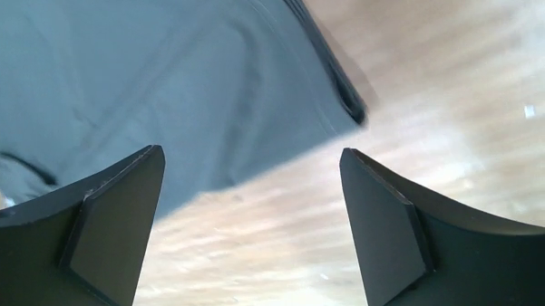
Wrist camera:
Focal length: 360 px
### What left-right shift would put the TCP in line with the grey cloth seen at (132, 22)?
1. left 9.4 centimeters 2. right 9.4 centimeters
1

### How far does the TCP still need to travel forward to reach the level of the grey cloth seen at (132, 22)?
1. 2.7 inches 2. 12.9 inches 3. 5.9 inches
3

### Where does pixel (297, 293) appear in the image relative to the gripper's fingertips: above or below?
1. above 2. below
2

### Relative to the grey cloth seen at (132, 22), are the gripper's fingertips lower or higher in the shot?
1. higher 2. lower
2

